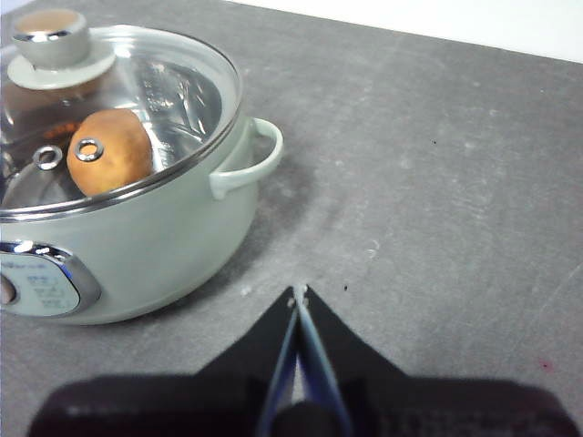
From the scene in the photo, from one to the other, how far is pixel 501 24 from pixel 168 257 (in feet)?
2.05

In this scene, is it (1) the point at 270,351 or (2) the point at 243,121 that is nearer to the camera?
(1) the point at 270,351

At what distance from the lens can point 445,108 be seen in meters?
0.54

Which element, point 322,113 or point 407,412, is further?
point 322,113

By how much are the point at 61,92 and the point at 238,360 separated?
26.1 centimetres

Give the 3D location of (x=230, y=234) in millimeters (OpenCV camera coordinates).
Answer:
(-54, 14, 328)

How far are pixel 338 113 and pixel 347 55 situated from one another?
162 mm

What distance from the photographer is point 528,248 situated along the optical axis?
0.38 m

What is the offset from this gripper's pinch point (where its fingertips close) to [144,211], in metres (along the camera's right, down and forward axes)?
(-0.094, -0.029, 0.117)

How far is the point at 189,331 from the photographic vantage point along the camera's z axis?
1.077 ft

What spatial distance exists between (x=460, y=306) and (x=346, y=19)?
0.58 meters

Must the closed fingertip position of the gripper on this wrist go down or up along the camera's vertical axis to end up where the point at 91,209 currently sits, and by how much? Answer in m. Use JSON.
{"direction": "up", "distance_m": 0.030}

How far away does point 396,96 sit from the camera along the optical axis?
56.3cm

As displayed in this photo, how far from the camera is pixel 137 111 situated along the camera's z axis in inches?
14.72

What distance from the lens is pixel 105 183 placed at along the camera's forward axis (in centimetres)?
31.8

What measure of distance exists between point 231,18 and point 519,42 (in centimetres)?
48.3

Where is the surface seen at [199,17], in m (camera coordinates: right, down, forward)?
(-0.178, -0.361, 0.746)

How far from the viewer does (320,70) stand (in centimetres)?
61.4

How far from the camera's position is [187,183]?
0.860 ft

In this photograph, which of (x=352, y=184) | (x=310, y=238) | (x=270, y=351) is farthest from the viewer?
(x=352, y=184)

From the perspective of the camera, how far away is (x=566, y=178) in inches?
17.67

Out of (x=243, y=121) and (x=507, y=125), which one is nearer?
(x=243, y=121)

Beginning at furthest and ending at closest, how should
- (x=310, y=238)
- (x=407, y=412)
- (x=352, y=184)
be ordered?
(x=352, y=184) > (x=310, y=238) > (x=407, y=412)

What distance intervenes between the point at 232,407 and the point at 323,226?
1.159ft

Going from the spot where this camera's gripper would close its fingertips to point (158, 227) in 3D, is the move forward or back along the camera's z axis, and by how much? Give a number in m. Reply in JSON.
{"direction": "forward", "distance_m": 0.129}

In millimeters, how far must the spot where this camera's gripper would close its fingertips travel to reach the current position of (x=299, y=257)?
245

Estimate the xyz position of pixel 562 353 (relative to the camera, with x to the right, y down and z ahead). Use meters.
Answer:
(0.202, 0.105, 0.315)
